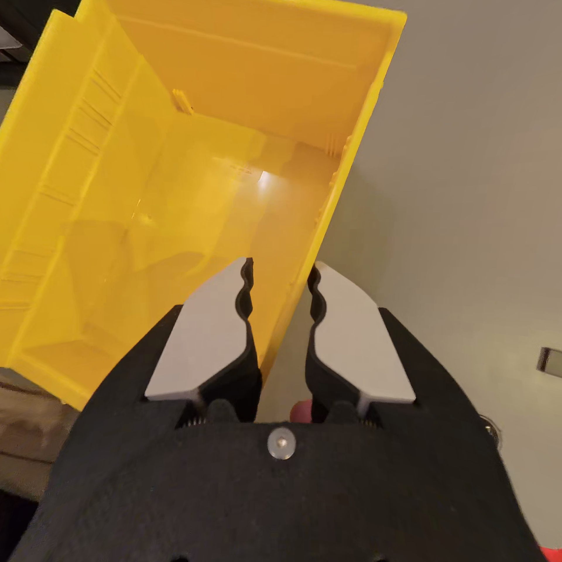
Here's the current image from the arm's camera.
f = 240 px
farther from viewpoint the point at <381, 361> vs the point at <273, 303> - the point at <273, 303>
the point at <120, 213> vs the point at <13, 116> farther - the point at <120, 213>
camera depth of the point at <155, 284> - 23.2 cm
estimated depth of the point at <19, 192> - 16.3 cm
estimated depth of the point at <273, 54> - 15.3 cm
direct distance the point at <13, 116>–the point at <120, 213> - 9.1 cm
